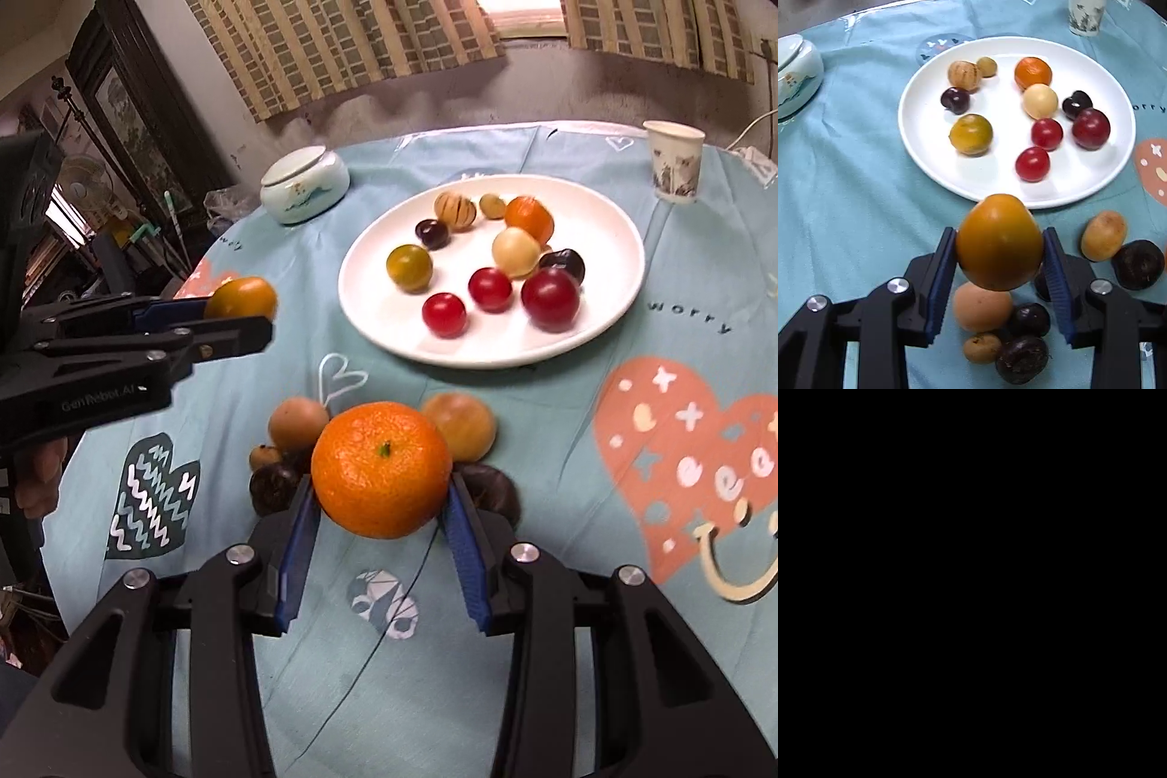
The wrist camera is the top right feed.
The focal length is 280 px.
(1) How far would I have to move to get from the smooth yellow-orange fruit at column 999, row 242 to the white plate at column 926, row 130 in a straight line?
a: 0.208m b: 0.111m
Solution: a
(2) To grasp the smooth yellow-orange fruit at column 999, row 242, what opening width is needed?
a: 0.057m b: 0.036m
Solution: b
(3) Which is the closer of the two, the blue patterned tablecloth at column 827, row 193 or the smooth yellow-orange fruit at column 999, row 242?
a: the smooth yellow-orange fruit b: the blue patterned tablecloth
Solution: a
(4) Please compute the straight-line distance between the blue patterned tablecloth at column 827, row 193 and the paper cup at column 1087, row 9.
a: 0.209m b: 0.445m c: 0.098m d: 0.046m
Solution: b
